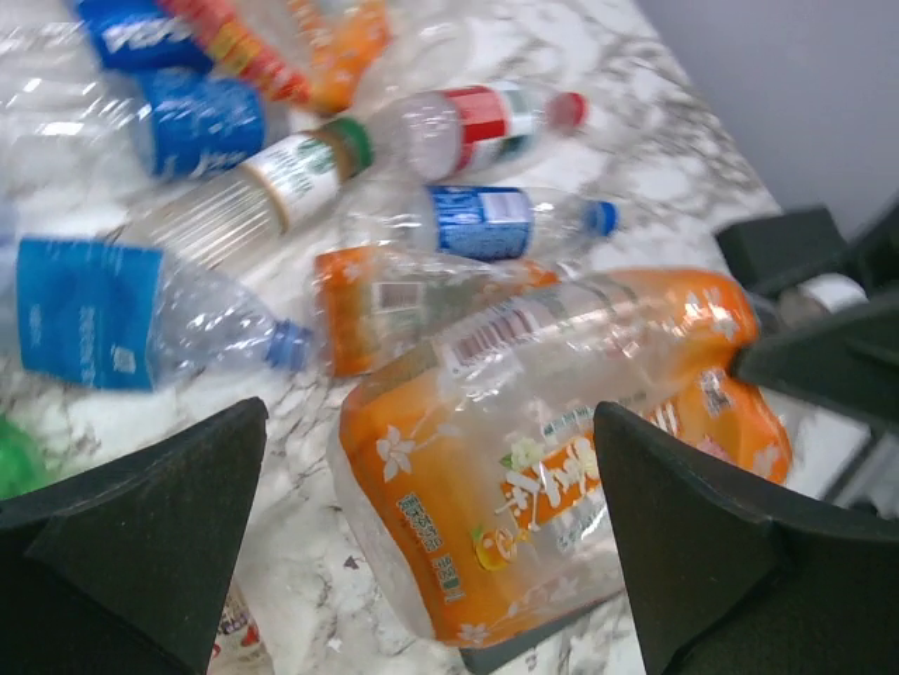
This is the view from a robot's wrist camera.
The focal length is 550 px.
Input: The white cap at (835, 291) doesn't move. Which way, right or left, does the green bottle at (23, 474) need to travel in the image to reach it?
Output: right
Input: Pretend the robot grabs the white cap at (835, 291) and brings it to the blue-labelled bottle at (469, 221). Does the gripper carry it left or right in the frame?
Output: left
Input: Compared to the green bottle at (23, 474), which way vertically is the white cap at (835, 291) in the image, down or up?
Output: up
Input: To reach the blue-labelled bottle at (469, 221), which vertical direction in the picture must the green bottle at (23, 474) travel?
Output: up
Input: In camera depth, does carrying the blue-labelled bottle at (469, 221) to the white cap at (835, 291) take it farther from the lens or closer to the lens?
Output: closer
